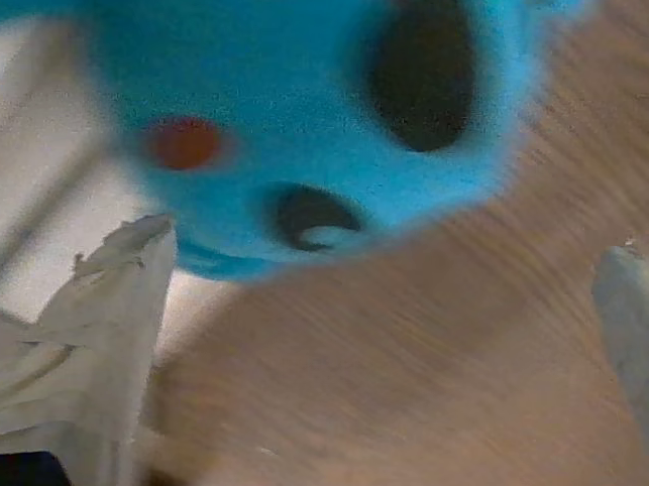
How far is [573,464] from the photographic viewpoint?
51.1 centimetres

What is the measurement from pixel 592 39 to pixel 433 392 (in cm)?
24.7

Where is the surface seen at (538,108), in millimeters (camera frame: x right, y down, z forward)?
(119, -75, 370)

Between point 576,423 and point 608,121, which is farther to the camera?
point 576,423

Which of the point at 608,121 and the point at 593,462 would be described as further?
the point at 593,462

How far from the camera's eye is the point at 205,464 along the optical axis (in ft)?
1.50

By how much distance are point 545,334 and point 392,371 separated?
109 mm

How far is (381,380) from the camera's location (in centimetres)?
44.5

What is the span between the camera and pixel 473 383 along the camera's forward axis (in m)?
0.46

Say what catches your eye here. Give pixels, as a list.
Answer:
- teal toy (306, 58)

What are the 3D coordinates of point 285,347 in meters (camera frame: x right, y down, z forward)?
(-0.026, 0.068, 0.421)

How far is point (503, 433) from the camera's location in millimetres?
485

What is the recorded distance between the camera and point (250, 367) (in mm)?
424

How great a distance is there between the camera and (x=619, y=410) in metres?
0.49

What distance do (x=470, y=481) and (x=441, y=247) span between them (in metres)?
0.22

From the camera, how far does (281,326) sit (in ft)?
1.36

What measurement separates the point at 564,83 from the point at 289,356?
9.15 inches
